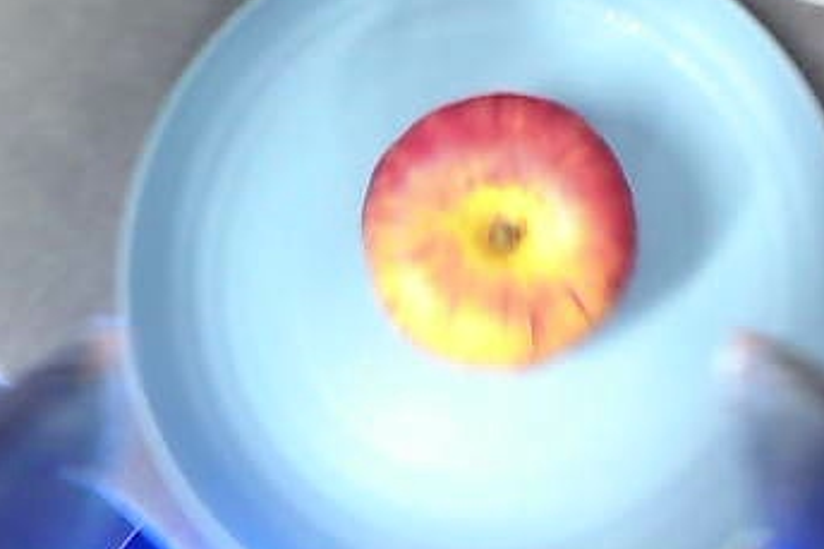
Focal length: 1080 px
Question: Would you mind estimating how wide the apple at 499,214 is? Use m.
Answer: Around 0.064 meters

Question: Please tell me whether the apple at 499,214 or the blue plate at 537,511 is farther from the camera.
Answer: The blue plate

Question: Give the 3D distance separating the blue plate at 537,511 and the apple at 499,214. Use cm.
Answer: Around 9.6 centimeters

